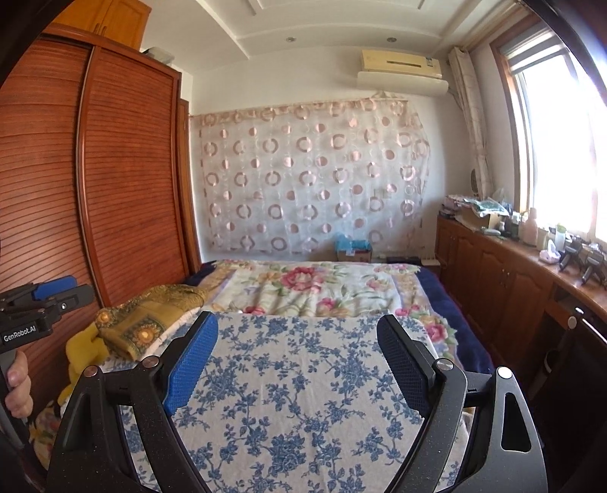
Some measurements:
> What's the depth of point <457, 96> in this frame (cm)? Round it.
149 cm
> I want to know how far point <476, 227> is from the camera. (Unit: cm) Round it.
131 cm
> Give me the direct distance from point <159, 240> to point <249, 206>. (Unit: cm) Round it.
115 cm
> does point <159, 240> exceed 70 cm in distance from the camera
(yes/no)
yes
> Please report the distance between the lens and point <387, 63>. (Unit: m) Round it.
1.45 m
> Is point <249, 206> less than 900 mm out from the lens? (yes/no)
no
